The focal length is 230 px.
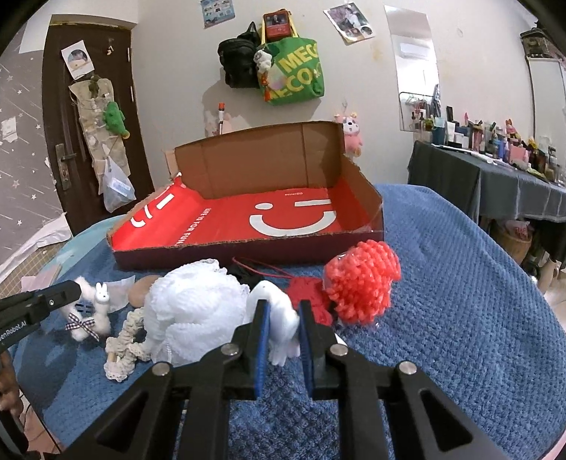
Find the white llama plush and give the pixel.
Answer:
(93, 314)

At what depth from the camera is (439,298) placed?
16.9 cm

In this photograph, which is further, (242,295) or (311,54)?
(311,54)

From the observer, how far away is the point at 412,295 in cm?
18.1

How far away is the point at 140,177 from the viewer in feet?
4.536

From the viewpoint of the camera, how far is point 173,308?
127 mm

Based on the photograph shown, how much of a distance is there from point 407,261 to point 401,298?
6.2cm

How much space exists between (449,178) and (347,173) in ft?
2.457

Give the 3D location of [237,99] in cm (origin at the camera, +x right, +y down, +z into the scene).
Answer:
(-27.2, -79.1, 119.2)

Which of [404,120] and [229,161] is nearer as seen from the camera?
[229,161]

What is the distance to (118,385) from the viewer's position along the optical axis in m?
0.119

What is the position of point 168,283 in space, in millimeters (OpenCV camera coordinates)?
(-78, 35, 138)

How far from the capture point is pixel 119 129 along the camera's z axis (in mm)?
1046

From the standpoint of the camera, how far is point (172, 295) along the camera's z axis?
0.431 ft

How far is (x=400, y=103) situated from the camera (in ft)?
3.462

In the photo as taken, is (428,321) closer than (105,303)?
Yes

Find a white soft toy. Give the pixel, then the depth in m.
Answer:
(278, 307), 0.108 m

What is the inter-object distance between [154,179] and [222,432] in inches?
71.82

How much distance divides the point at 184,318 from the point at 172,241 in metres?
0.240
